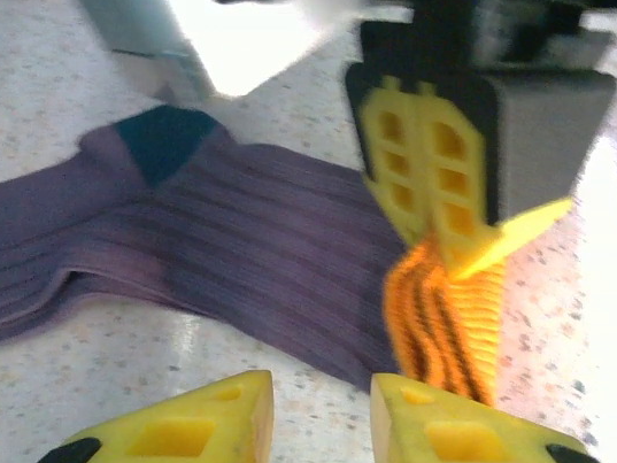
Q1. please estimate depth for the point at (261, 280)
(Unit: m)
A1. Roughly 0.179 meters

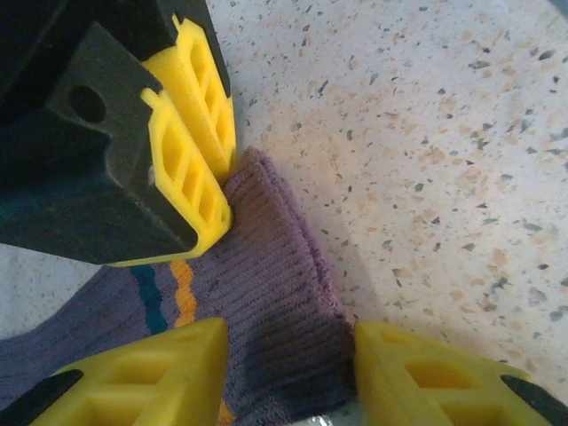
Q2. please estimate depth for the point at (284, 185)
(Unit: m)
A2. Roughly 0.115 meters

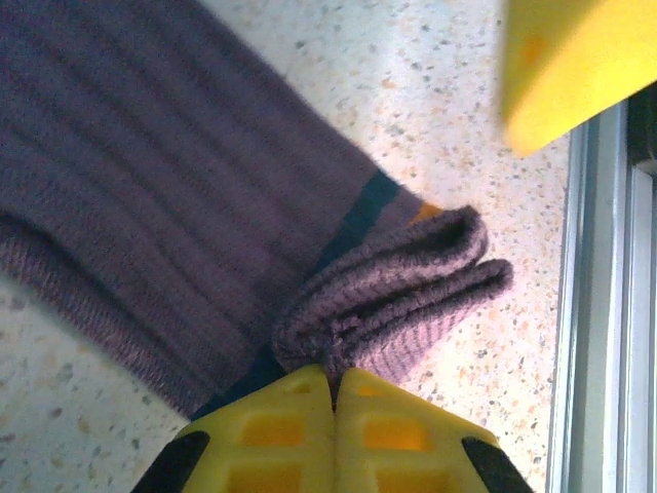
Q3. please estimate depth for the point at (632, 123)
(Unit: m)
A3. Roughly 0.231 meters

